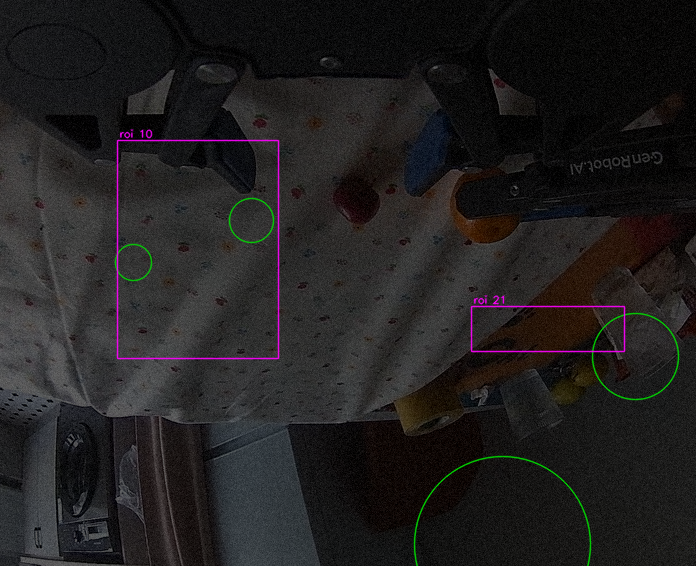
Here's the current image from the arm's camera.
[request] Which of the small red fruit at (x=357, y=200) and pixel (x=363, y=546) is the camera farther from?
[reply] Pixel (x=363, y=546), it's more distant.
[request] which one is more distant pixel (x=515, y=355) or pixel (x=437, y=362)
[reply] pixel (x=515, y=355)
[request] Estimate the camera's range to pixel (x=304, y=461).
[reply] Approximately 87.8 cm.
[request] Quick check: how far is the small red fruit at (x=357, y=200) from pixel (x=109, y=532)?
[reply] I get 153.9 cm.
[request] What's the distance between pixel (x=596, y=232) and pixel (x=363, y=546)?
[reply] They're about 92.9 cm apart.
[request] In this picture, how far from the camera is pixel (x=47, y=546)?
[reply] 119.7 cm, roughly.
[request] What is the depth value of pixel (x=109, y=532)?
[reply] Roughly 103.1 cm.
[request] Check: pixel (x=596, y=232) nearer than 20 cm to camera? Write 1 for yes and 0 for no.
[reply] 0
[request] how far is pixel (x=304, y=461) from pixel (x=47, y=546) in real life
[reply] Straight line: 169.5 cm.
